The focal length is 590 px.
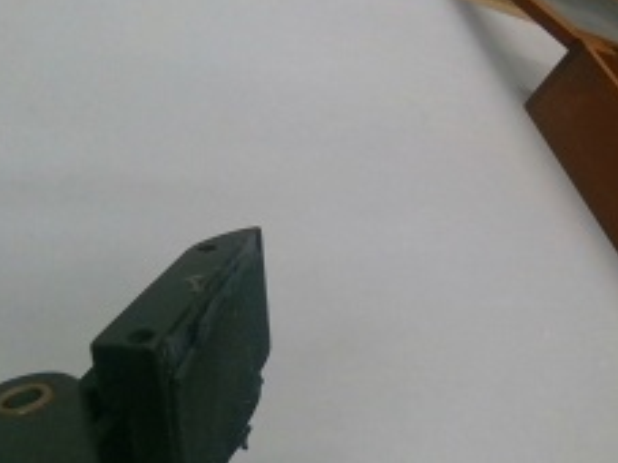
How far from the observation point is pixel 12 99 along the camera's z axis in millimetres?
197

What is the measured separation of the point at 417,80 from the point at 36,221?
0.201 metres

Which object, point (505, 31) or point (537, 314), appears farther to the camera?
point (505, 31)

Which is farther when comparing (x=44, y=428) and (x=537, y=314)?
(x=537, y=314)

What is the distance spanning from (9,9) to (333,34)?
0.456 feet

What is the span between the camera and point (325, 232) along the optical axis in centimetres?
21.2

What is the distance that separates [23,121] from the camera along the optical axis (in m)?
0.193

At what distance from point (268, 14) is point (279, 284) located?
15.3 centimetres

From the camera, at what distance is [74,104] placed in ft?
0.674

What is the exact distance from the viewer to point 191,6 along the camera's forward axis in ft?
0.875

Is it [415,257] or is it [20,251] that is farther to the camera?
[415,257]

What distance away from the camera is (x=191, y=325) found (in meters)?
0.073

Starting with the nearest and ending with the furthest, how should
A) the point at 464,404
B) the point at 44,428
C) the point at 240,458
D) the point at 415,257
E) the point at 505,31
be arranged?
the point at 44,428 < the point at 240,458 < the point at 464,404 < the point at 415,257 < the point at 505,31

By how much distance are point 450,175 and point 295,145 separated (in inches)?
2.98

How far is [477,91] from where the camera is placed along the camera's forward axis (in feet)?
1.078

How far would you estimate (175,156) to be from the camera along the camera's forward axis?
0.682ft

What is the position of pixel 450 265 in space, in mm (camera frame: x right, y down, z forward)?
(56, 13, 227)

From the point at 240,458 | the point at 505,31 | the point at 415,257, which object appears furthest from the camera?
the point at 505,31

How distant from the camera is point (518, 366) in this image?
0.677 feet

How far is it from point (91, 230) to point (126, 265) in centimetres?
1.4

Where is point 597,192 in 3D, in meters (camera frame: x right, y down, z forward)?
(0.153, -0.022, 0.295)

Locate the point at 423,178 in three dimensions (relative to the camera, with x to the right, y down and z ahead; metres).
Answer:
(0.051, -0.023, 0.256)

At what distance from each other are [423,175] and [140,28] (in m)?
0.125
